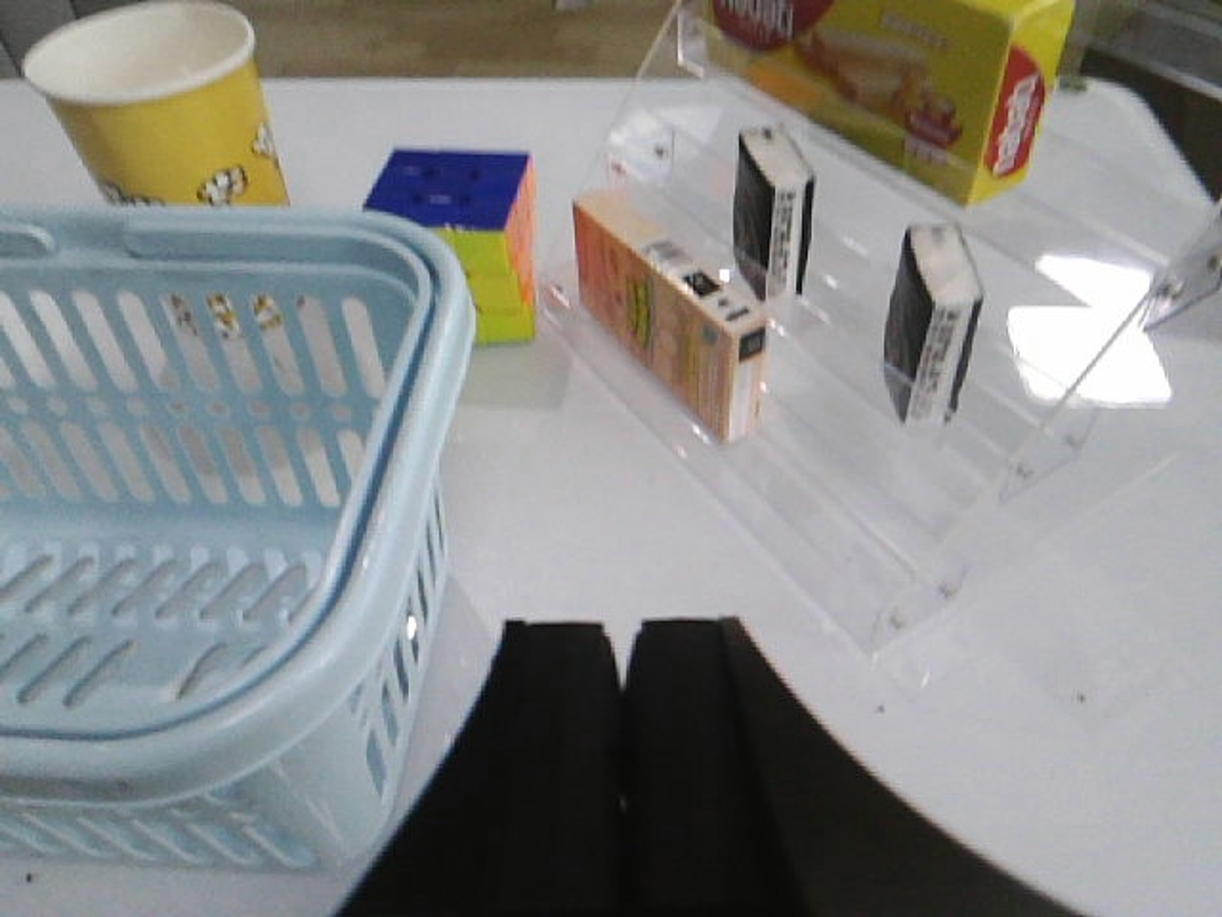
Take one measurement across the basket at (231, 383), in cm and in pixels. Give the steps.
True span ≈ 24.4 cm
Edge pixels: (236, 211), (236, 866)
Apparent span = 866 - 211 = 655 px
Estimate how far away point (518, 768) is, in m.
0.08
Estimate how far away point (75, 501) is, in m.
0.48
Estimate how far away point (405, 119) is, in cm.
79.9
